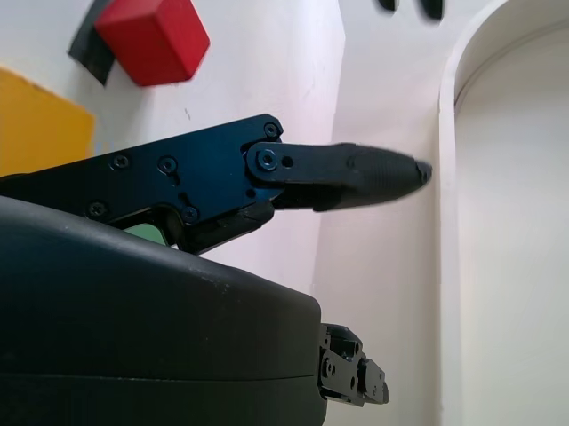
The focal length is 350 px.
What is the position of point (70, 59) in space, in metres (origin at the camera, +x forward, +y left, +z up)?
(0.203, 0.130, 0.091)

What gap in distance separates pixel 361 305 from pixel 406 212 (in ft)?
0.684

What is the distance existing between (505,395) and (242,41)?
686mm

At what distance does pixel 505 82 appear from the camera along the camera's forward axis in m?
0.750

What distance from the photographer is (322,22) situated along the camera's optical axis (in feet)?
2.381

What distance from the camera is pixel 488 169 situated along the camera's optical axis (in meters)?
0.709

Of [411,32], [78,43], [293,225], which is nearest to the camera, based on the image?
[78,43]

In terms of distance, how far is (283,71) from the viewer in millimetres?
530

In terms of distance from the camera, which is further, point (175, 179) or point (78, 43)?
point (78, 43)

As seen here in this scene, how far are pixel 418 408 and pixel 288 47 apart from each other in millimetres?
642

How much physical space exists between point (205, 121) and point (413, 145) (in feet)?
1.869

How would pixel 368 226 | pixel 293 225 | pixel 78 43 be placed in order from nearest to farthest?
1. pixel 78 43
2. pixel 293 225
3. pixel 368 226

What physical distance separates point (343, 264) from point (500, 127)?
1.429ft

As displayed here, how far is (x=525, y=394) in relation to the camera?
578 mm

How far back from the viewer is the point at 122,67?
238 millimetres

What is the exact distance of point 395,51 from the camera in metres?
0.880

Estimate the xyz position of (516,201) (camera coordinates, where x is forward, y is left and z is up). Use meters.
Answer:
(0.672, -0.435, 0.025)

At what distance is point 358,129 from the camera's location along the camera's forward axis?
0.847m

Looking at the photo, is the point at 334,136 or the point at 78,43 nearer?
the point at 78,43

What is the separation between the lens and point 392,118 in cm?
82.3

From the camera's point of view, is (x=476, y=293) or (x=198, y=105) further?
(x=476, y=293)

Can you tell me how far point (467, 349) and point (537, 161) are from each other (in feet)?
1.280

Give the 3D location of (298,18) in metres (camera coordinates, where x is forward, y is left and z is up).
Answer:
(0.589, -0.011, 0.333)
